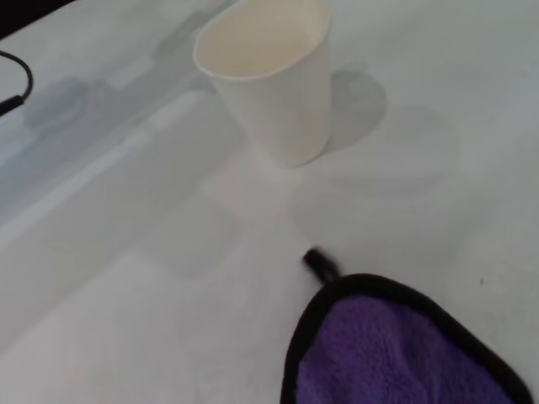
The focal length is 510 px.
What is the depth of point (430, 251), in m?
0.26
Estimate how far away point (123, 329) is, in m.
0.28
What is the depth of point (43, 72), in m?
0.45
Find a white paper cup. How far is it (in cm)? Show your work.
Location: (263, 50)
Opposite edges: (213, 83), (329, 83)
Size in the image = 329 - 213 = 116 px
True size ≈ 6.4 cm
Distance from the camera = focal length × true size / size in the image = 510 × 6.4 / 116 = 28.1 cm
